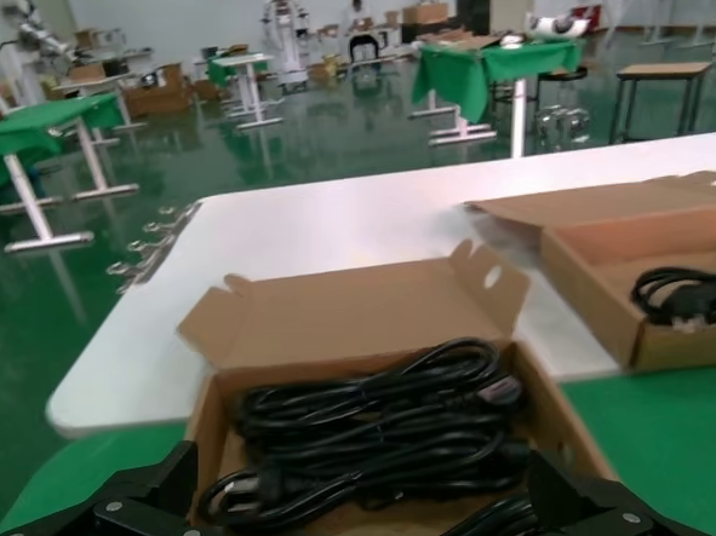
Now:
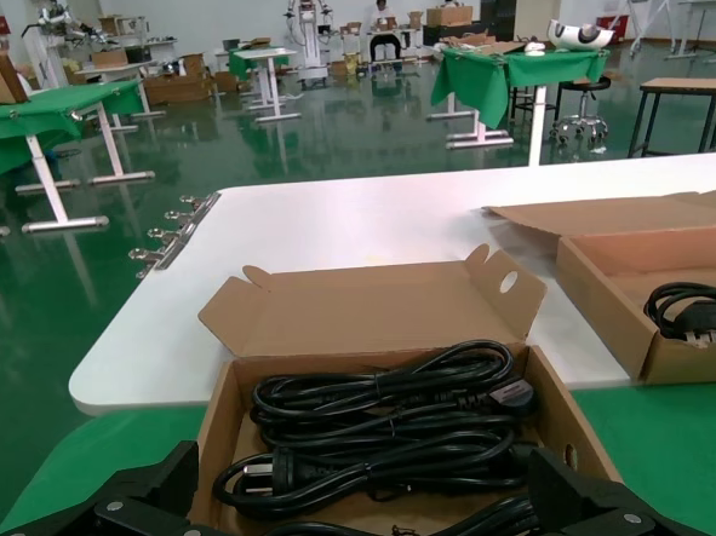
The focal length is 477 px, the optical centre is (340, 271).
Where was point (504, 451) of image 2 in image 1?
[495, 451]
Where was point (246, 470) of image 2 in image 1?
[231, 487]
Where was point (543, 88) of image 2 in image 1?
[522, 81]
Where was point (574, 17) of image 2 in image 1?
[549, 9]
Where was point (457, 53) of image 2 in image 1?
[434, 50]
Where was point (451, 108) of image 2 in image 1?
[432, 105]
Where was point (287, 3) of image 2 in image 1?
[263, 8]
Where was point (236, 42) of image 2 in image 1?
[214, 50]
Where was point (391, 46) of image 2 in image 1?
[370, 46]
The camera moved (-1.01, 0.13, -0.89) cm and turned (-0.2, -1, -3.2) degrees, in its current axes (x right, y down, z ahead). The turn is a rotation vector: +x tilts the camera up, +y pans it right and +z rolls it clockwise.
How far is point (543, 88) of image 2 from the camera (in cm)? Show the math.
Match in image 1: (522, 81)
Lens distortion: small
Without the rotation = (522, 81) rotated by (0.2, 1, 3.2) degrees = (542, 89)
Disparity in x = 542 - 543 = -1 px, too small to triangulate
Depth by eye ~ 303.8 cm
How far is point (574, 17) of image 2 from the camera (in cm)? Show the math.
Match in image 1: (549, 9)
Lens distortion: small
Without the rotation = (549, 9) rotated by (0.2, 1, 3.2) degrees = (574, 17)
Disparity in x = 574 - 574 = 0 px, too small to triangulate
Depth by eye ~ 623.8 cm
